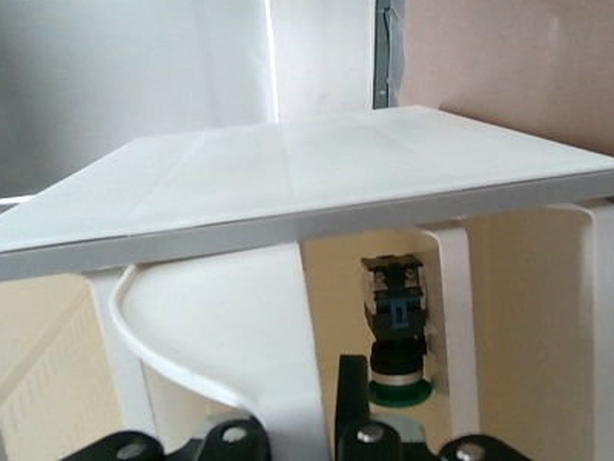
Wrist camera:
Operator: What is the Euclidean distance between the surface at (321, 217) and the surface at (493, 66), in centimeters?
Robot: Somewhere around 24.9 centimetres.
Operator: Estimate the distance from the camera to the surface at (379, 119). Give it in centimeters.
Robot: Roughly 46.9 centimetres from the viewpoint.
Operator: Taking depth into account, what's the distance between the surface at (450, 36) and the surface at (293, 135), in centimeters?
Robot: Close to 17.4 centimetres.
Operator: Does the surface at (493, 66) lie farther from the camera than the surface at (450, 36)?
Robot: Nope
